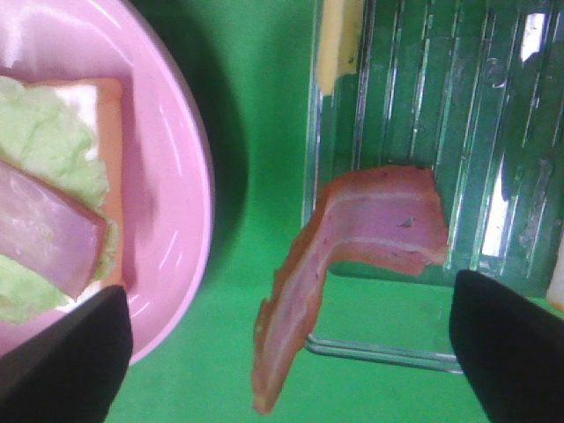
1. If you stretched a string from point <394, 112> straight to the loose bacon strip @ <352, 239>, how long would it be?
roughly 2.3 inches
2. Please report the distance between the lens and point <138, 316>.
8.6 inches.
3. Compute the depth of the loose bacon strip @ <352, 239> in camera coordinates.
I'd estimate 7.7 inches.
4. Need depth of point <394, 112> from the camera.
Roughly 7.2 inches from the viewpoint.
5. More than 10 inches between the camera and point <489, 165>?
no
6. What's the spatial distance between point <545, 171> and point <138, 316>?
approx 7.6 inches
